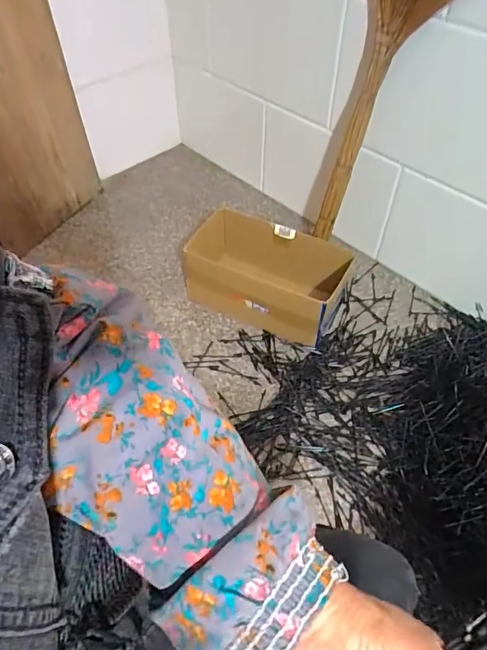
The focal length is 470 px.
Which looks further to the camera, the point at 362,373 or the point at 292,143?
the point at 292,143

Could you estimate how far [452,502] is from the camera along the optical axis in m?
0.798

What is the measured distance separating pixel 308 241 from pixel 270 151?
52.5 centimetres

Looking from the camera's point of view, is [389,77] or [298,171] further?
[298,171]

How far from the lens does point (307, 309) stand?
3.506 ft

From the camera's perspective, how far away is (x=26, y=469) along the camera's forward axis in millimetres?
158

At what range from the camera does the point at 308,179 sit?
5.413 ft

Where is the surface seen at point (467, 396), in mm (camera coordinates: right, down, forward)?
(436, 138, 923)

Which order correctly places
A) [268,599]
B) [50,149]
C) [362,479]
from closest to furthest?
1. [268,599]
2. [362,479]
3. [50,149]

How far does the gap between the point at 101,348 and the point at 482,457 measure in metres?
0.771

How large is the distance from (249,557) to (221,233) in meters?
1.048

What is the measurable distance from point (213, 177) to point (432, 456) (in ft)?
3.724

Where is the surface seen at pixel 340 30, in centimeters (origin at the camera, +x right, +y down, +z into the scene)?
(23.5, -71.3, 114.8)

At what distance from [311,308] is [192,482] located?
33.50 inches

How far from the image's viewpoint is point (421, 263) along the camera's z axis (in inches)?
49.22

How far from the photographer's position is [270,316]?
1.127 meters

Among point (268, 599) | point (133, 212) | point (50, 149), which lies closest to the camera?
point (268, 599)

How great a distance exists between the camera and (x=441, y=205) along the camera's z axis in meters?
1.130

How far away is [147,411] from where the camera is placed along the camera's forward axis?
0.249 m

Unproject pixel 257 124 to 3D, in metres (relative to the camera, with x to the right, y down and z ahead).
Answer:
(0.041, -0.612, 1.444)

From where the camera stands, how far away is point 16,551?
0.542 ft

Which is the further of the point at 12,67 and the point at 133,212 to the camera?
the point at 133,212

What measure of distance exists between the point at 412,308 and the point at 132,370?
1.078 m
